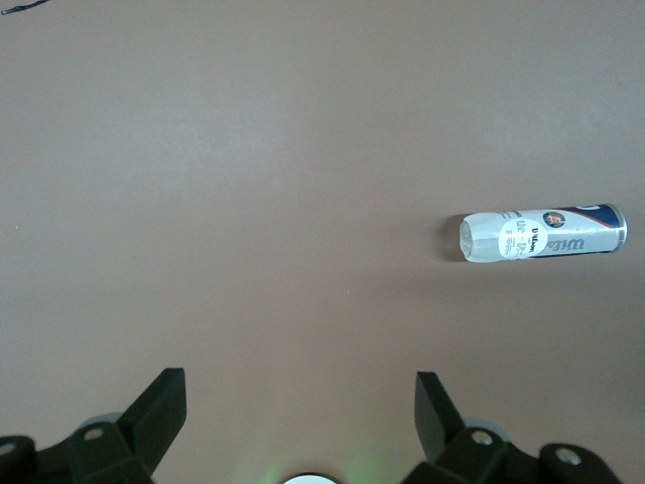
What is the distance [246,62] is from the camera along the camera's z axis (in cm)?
58.3

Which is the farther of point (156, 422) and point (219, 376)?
point (219, 376)

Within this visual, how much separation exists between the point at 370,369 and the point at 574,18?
2.042 ft

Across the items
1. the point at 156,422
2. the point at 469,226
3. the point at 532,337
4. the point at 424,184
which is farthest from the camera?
the point at 532,337

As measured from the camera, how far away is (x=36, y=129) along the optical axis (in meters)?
0.604

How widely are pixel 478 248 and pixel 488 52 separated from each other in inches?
11.49

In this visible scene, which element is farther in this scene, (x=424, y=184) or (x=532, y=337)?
(x=532, y=337)

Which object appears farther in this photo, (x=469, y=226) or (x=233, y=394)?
(x=233, y=394)

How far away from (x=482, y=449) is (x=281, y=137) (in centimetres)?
55.8

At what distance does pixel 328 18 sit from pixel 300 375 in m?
0.568

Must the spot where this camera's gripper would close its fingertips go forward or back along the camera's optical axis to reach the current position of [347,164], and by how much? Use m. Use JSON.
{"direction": "forward", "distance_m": 0.443}

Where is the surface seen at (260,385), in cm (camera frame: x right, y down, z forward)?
(-11.3, 24.2, 67.6)

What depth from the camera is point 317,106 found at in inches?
23.33

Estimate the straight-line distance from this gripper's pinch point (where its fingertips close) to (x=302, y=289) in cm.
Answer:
48.1

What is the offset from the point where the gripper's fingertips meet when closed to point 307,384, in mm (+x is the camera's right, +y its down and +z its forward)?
(-20, 177, 510)

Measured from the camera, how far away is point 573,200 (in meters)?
0.612

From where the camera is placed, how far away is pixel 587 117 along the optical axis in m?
0.589

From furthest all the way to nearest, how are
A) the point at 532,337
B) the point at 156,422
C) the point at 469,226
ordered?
the point at 532,337 → the point at 469,226 → the point at 156,422

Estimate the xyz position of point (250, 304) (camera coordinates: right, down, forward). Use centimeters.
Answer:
(-12.5, 9.6, 65.0)

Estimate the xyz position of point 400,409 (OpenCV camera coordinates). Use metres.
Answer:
(0.131, 0.286, 0.680)

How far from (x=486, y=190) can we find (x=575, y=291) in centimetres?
23.1

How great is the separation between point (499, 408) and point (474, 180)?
0.398 metres

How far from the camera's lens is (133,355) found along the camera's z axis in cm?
67.0

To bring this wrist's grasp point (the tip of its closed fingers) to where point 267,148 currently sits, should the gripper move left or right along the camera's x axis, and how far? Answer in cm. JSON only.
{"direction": "left", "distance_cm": 8.0}

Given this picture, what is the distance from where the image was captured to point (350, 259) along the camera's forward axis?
0.634 meters

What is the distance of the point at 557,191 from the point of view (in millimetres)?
610

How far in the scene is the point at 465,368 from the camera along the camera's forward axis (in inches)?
26.14
